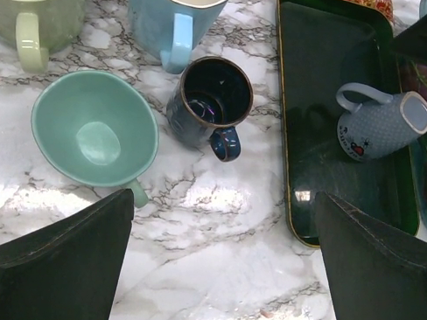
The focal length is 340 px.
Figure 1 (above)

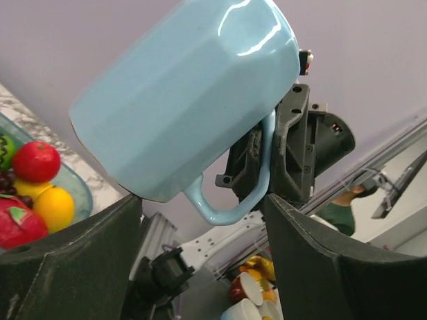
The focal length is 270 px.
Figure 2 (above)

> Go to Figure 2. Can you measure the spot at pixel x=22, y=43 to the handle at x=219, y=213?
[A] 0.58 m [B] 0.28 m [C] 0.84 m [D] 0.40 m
[C] 0.84 m
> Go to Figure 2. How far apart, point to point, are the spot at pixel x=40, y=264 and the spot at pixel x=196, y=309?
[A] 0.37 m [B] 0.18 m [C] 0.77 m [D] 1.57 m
[C] 0.77 m
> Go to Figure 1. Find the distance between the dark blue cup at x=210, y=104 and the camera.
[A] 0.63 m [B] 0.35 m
[B] 0.35 m
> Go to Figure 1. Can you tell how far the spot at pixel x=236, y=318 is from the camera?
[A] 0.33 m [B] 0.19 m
[A] 0.33 m
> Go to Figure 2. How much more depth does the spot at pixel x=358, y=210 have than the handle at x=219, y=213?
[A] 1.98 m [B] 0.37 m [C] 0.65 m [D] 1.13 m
[A] 1.98 m
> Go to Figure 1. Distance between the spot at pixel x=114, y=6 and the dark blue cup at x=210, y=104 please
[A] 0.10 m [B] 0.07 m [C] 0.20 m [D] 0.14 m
[D] 0.14 m
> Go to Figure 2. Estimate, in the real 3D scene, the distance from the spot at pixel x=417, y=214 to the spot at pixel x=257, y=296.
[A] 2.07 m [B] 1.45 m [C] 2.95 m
[A] 2.07 m
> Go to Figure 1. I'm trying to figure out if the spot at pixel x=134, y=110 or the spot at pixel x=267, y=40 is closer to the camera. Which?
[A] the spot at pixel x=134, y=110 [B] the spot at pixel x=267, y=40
[A] the spot at pixel x=134, y=110
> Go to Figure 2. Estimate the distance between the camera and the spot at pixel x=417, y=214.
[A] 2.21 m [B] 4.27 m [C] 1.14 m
[A] 2.21 m
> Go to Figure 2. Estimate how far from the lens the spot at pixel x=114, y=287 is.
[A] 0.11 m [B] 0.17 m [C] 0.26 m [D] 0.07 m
[A] 0.11 m
